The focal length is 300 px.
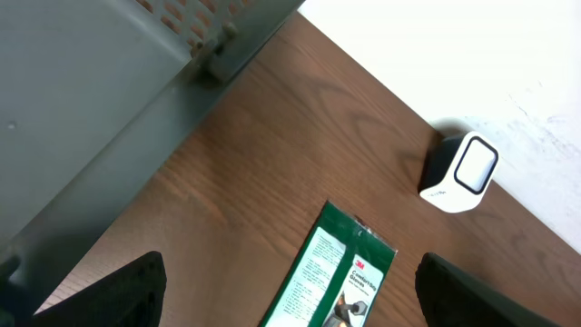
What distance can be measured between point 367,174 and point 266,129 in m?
0.18

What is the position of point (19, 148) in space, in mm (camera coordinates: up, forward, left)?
(16, 295, 276)

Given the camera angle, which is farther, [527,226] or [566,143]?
[527,226]

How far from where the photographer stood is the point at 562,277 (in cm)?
64.9

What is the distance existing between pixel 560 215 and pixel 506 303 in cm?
77.4

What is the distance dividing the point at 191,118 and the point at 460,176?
18.77 inches

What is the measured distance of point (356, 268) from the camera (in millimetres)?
422

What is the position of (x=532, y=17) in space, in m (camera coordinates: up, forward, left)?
(0.177, 0.352, -0.289)

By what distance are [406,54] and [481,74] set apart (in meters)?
0.12

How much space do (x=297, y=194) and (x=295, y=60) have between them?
0.695ft

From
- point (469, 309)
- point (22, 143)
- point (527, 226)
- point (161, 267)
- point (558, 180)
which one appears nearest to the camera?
point (469, 309)

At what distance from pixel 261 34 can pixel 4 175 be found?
12.81 inches

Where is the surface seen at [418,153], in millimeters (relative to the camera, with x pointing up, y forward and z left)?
(21, 539, -231)

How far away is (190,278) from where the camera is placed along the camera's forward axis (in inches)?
13.38

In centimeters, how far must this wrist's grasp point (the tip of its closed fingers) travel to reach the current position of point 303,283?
31.5

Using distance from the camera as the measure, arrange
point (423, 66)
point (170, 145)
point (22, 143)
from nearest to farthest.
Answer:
1. point (170, 145)
2. point (22, 143)
3. point (423, 66)

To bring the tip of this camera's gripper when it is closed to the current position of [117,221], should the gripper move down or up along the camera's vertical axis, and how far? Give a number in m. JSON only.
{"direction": "down", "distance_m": 0.029}

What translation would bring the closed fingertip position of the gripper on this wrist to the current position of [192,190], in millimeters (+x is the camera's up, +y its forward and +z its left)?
(2, 265, 122)

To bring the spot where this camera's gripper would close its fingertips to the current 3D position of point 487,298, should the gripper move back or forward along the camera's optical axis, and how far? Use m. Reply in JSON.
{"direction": "back", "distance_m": 0.030}

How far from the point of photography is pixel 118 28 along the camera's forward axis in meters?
0.36

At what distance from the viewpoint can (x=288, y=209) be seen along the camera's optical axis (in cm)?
40.8

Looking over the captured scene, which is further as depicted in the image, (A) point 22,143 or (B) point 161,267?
(A) point 22,143

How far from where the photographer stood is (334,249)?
1.366 feet

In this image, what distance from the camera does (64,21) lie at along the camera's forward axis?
334 millimetres

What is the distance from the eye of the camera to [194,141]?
0.37m

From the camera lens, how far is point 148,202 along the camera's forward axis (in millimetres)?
337

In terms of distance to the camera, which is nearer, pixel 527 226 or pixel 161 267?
pixel 161 267
